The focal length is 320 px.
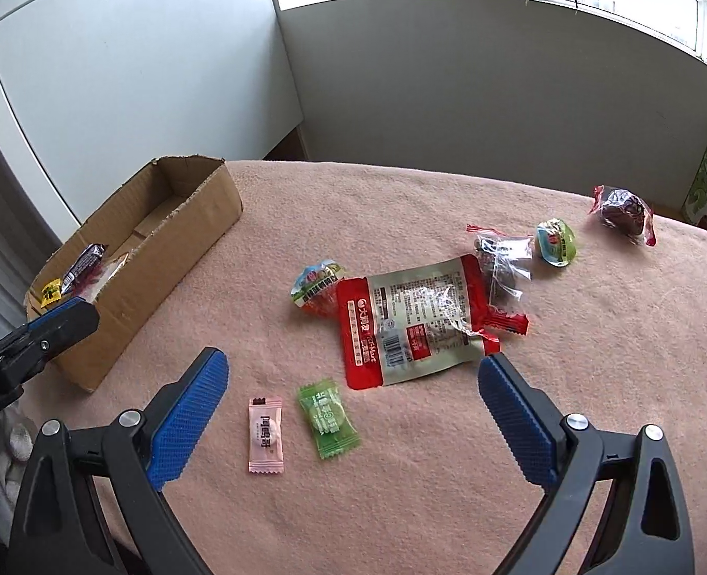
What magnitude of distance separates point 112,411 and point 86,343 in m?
0.06

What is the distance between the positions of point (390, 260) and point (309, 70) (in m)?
0.66

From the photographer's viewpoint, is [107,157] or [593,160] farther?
[593,160]

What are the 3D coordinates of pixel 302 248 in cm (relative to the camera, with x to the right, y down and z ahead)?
(-4.5, -3.4, 27.5)

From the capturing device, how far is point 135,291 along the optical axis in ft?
0.74

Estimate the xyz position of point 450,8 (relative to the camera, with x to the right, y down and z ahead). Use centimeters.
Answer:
(19.9, -55.0, 42.8)

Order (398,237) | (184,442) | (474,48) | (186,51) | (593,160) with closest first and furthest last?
1. (184,442)
2. (398,237)
3. (186,51)
4. (474,48)
5. (593,160)

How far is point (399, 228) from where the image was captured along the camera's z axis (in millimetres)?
271

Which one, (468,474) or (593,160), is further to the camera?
(593,160)

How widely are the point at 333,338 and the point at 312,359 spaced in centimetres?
2.0

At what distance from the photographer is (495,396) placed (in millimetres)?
93

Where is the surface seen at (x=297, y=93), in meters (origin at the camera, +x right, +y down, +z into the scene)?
(-0.147, -0.502, 0.711)

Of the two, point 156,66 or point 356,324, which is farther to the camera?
point 156,66

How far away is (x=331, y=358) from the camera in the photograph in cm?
20.9

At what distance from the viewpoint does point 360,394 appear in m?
0.19

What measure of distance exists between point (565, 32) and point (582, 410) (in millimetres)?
674

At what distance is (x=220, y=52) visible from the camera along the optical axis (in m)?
0.45

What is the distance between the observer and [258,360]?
8.40 inches

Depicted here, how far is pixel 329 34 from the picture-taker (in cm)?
55.3

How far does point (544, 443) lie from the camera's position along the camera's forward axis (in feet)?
0.20

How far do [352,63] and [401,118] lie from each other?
17.9 cm

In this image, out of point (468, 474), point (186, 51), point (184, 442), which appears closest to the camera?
point (184, 442)

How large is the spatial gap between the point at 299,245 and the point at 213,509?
223mm
